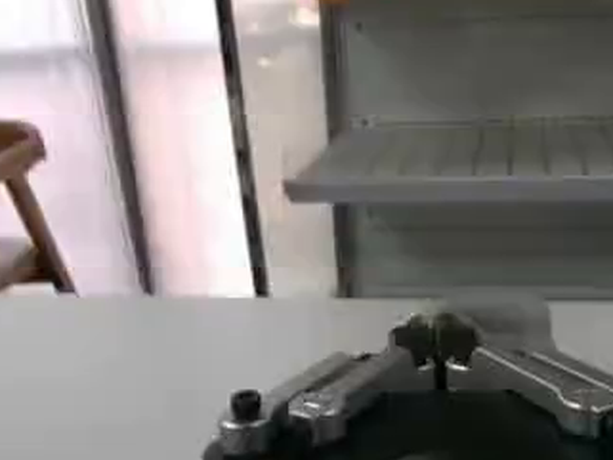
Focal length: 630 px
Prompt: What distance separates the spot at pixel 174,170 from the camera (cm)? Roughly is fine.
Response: 182 cm

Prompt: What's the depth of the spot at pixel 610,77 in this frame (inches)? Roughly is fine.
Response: 45 in

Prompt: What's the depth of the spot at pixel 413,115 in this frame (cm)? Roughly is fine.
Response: 131 cm

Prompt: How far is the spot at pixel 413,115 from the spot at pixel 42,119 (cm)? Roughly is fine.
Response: 114 cm

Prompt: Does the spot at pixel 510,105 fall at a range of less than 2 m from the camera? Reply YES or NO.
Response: YES

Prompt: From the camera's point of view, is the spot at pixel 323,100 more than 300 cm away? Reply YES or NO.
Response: NO

